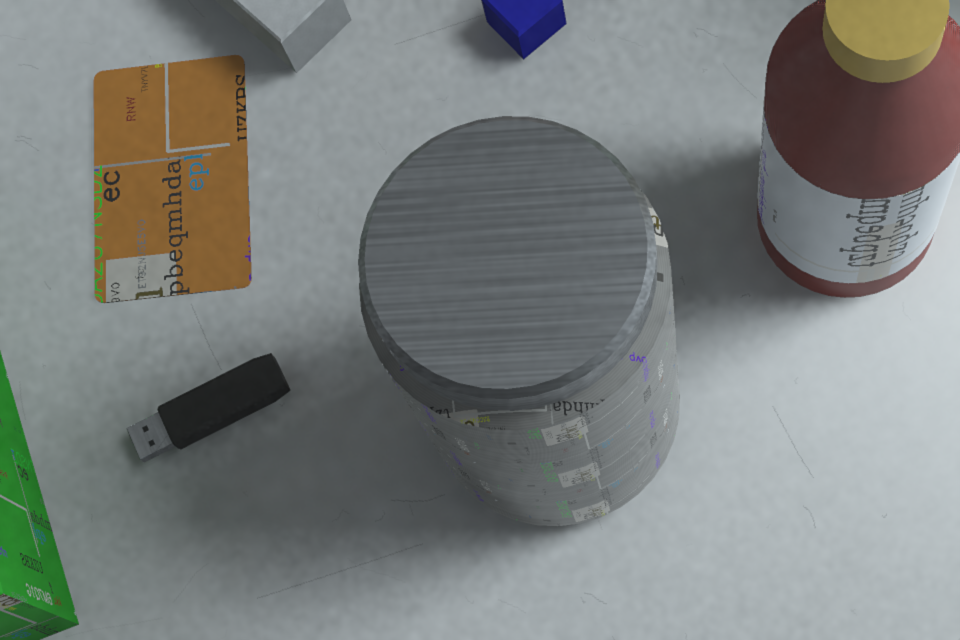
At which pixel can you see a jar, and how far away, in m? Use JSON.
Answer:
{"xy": [526, 316], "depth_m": 0.428}

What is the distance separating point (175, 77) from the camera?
62.8 cm

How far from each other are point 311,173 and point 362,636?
158 millimetres

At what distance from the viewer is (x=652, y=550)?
0.559 meters

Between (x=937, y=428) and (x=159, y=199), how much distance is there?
26.8 cm

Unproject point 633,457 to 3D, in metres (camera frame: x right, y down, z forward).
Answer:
(0.044, 0.039, 0.513)

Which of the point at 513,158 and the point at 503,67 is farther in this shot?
the point at 503,67

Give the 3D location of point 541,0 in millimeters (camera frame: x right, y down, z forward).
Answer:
(20, -106, 599)

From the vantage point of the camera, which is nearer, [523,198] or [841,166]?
[523,198]

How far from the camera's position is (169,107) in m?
0.625

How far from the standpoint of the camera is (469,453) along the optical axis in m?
0.480

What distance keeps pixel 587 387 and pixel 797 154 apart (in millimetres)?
100

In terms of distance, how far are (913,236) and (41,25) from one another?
0.315 metres

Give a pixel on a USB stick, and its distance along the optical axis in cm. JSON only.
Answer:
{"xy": [210, 407], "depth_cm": 58.1}

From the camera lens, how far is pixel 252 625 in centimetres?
56.8

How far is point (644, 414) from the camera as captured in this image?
48.4cm

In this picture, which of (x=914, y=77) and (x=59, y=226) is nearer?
(x=914, y=77)

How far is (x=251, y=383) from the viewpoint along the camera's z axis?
0.581 metres

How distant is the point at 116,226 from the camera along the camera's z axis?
0.614 m
